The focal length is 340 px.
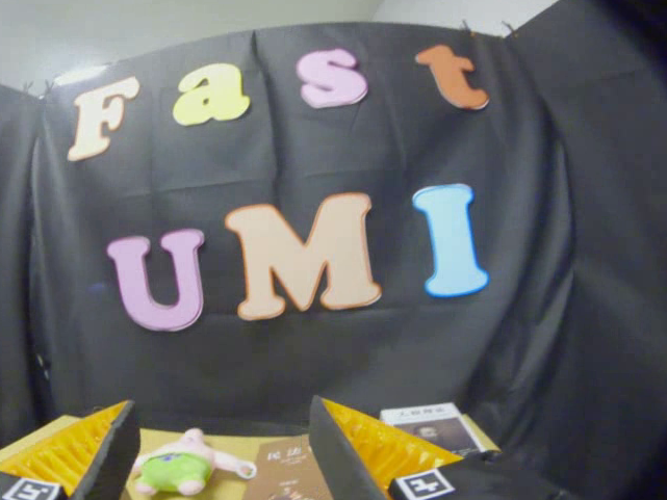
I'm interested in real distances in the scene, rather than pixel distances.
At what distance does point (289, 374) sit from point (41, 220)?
1022 mm

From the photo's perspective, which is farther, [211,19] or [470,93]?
[211,19]

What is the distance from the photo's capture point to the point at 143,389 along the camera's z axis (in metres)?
0.848

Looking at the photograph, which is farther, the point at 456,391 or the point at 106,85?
the point at 106,85

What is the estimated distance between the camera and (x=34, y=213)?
2.790 ft

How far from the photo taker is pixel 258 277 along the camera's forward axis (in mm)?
879

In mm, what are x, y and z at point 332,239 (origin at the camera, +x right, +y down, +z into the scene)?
(-2, -31, 883)

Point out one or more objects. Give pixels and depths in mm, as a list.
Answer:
- small pink-and-green plush toy (180, 470): 422 mm
- brown paperback book (289, 489): 436 mm
- white-covered book (435, 426): 562 mm

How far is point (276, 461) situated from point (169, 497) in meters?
0.228

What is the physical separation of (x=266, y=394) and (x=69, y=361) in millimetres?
690

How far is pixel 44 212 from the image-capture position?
0.864 meters

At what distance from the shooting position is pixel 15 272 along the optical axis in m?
0.738

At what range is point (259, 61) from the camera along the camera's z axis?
3.088 feet

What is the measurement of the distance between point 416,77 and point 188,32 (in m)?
0.881

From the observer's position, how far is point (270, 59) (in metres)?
0.939

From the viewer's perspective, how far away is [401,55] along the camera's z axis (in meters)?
0.915

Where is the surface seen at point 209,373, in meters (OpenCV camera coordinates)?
(-0.335, 0.405, 0.862)
